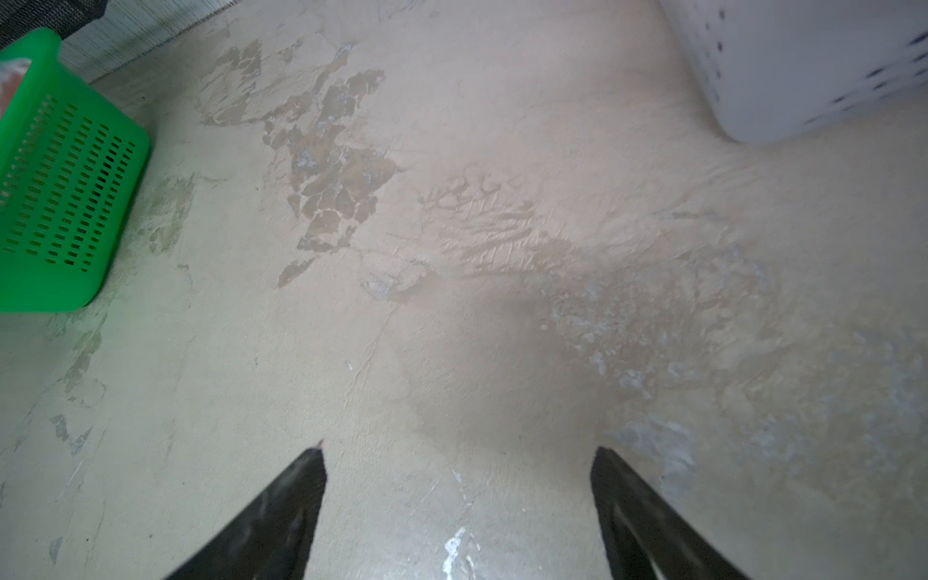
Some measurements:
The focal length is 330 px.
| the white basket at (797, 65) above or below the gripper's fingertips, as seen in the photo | above |
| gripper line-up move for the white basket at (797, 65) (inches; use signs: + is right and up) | 4, 4 |
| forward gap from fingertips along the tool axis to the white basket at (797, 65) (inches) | 2 |
